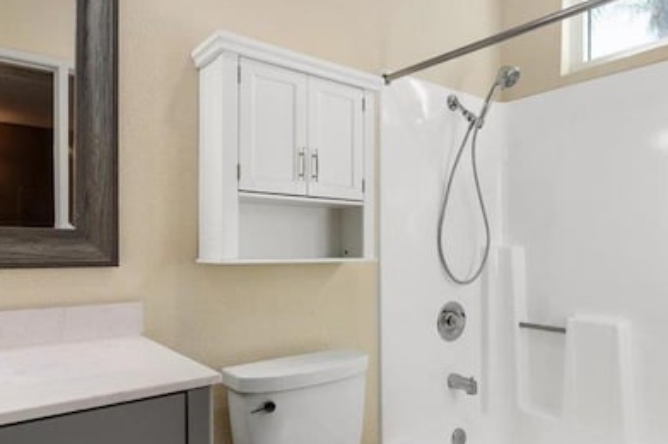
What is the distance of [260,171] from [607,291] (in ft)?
4.89

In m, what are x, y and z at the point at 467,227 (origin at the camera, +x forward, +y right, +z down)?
(2.38, 0.61, 0.03)

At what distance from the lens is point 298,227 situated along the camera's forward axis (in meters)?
1.89

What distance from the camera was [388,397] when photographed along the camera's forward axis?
206cm

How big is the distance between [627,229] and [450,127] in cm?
85

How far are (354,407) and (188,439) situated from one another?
0.75 metres

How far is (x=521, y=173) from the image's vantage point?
2.46m

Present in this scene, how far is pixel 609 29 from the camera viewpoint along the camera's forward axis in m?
2.39

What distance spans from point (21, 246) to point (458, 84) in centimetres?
187

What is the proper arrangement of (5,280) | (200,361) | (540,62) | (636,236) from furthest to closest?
(540,62) > (636,236) > (200,361) > (5,280)

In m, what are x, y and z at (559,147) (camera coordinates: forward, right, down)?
(2.32, 1.01, -0.33)

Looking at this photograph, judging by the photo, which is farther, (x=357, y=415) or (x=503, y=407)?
(x=503, y=407)

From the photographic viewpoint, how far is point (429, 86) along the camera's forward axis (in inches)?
90.1

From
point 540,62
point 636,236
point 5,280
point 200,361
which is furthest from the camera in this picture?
point 540,62

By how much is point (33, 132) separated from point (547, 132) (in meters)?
1.98

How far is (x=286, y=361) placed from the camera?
171 cm

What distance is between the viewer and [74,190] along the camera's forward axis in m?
1.48

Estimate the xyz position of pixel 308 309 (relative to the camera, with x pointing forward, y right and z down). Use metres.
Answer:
(1.91, -0.09, 0.32)

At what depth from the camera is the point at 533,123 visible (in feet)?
7.97

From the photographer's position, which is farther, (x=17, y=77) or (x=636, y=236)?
(x=636, y=236)

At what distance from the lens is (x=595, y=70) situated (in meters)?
2.33

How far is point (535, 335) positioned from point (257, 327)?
131 centimetres

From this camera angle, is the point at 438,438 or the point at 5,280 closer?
the point at 5,280
